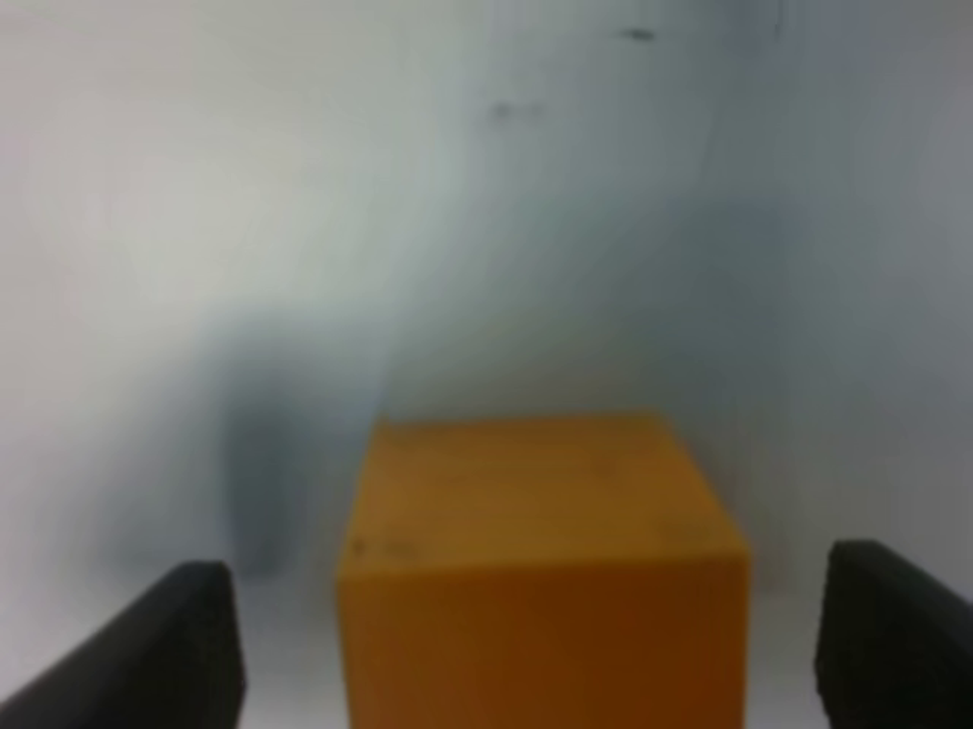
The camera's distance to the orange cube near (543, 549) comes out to 9.0 centimeters.
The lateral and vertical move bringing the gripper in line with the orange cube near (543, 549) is 0.2 centimeters right and 2.3 centimeters up.
